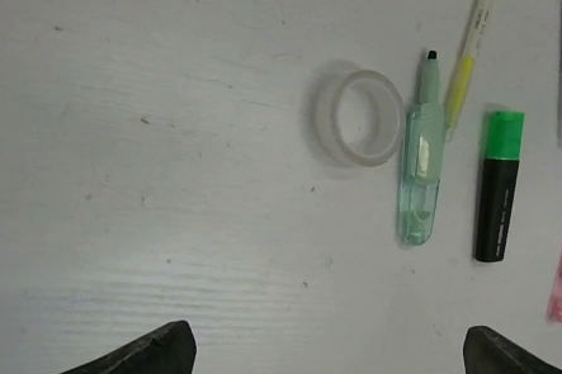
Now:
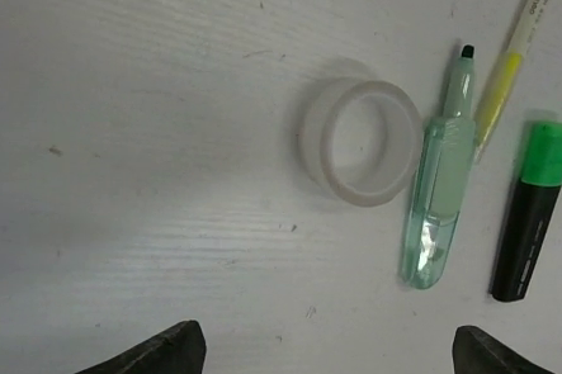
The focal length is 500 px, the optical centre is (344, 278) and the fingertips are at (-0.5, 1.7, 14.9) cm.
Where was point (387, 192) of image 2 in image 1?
[383, 155]
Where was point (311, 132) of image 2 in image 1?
[322, 111]
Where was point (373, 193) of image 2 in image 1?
[373, 155]
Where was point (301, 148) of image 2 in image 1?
[316, 126]
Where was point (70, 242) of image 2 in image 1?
[152, 192]
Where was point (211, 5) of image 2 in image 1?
[248, 21]
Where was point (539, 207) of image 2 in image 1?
[504, 178]
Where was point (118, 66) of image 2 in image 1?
[186, 61]
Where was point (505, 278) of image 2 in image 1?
[484, 241]
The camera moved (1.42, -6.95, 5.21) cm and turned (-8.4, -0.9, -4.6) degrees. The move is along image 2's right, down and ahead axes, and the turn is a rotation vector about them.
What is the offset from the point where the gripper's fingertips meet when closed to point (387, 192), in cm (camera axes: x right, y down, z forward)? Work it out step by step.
Match in image 1: (383, 155)
Lens distortion: small
With the camera's turn undone = (383, 155) rotated by (8.4, 0.9, 4.6) degrees = (406, 78)
Parallax in y = 78 - 192 = -114 px
Pixels from centre = 78 - 278 = -200 px
Depth = (focal length * move down - pixels from centre * move ahead) / parallax = (500 * (-6.95) - (-200) * 5.21) / (-114) = (-3475 - (-1042)) / (-114) = -2433 / (-114) = 21.3 cm
Right of the camera = (x - centre x) * depth / focal length = (387 - 344) * 21.3 / 500 = 1.8 cm
Down from the camera = (y - centre y) * depth / focal length = (192 - 278) * 21.3 / 500 = -3.7 cm
From the fingertips = (right, down, depth) - fingertips = (1.8, -3.7, 21.3) - (-0.5, 1.7, 14.9) = (2.3, -5.4, 6.4) cm
Between the fingers? no
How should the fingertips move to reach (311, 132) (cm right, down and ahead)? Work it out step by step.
Match in image 1: (322, 111)
Lens distortion: small
With the camera's turn undone = (322, 111) rotated by (8.4, 0.9, 4.6) degrees = (346, 24)
Parallax in y = 24 - 132 = -108 px
Pixels from centre = 24 - 278 = -254 px
Depth = (focal length * move down - pixels from centre * move ahead) / parallax = (500 * (-6.95) - (-254) * 5.21) / (-108) = (-3475 - (-1323.34)) / (-108) = -2151.66 / (-108) = 19.9 cm
Right of the camera = (x - centre x) * depth / focal length = (311 - 344) * 19.9 / 500 = -1.3 cm
Down from the camera = (y - centre y) * depth / focal length = (132 - 278) * 19.9 / 500 = -5.8 cm
From the fingertips = (right, down, depth) - fingertips = (-1.3, -5.8, 19.9) - (-0.5, 1.7, 14.9) = (-0.8, -7.5, 5.0) cm
Between the fingers? no
